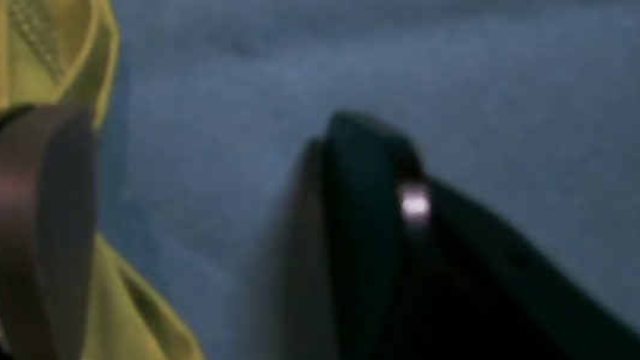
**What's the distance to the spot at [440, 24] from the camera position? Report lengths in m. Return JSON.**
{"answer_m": 0.117}

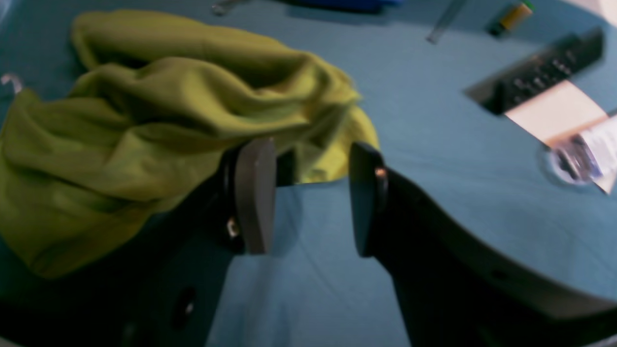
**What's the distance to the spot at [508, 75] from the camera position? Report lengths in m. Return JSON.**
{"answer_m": 0.294}

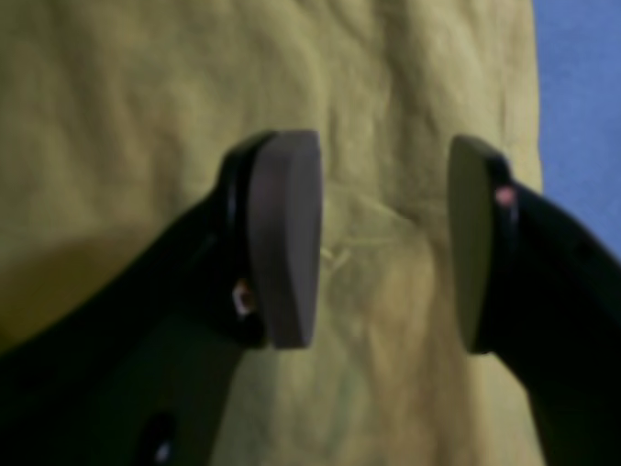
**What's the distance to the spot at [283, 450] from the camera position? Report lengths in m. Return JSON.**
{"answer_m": 0.195}

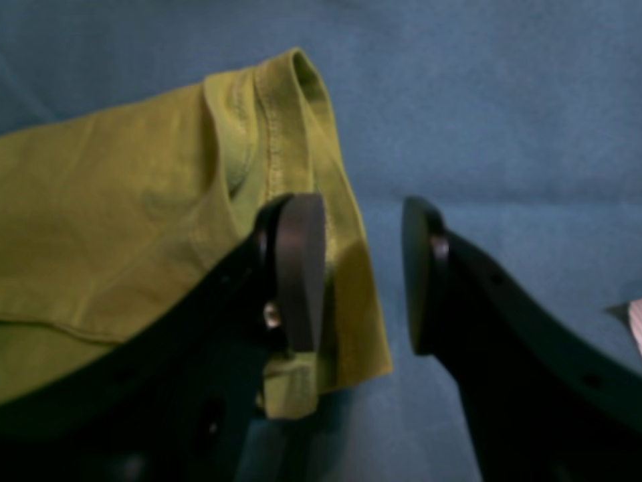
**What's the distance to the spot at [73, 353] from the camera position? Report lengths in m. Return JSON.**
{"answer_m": 0.156}

